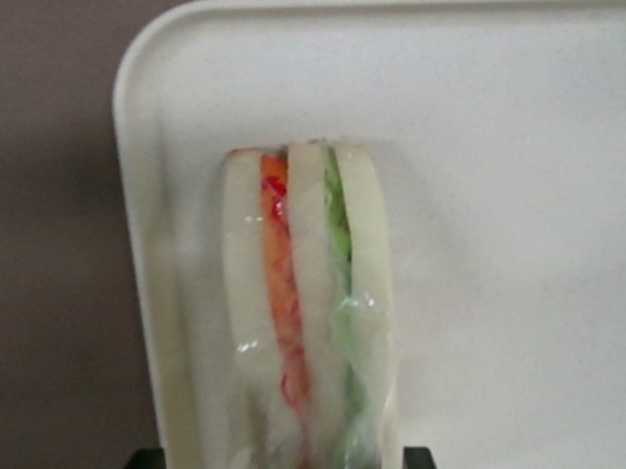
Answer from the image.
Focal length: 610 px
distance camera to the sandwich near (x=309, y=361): 0.152 m
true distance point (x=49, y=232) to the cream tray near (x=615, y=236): 0.206 m
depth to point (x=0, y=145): 0.210 m
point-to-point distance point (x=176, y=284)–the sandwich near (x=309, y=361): 0.086 m
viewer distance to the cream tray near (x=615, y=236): 0.222 m
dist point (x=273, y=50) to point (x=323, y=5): 0.022 m
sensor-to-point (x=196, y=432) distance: 0.237 m
